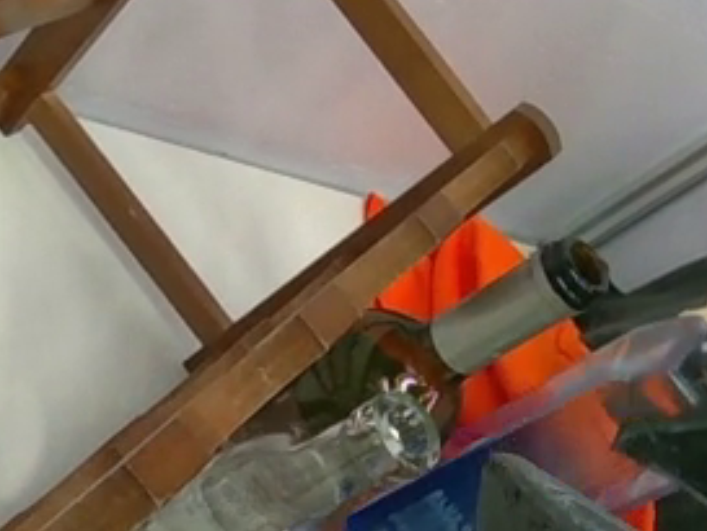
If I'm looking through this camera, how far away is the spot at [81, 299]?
64.8 cm.
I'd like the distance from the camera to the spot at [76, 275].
65.4 cm.
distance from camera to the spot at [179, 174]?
77.0 cm.
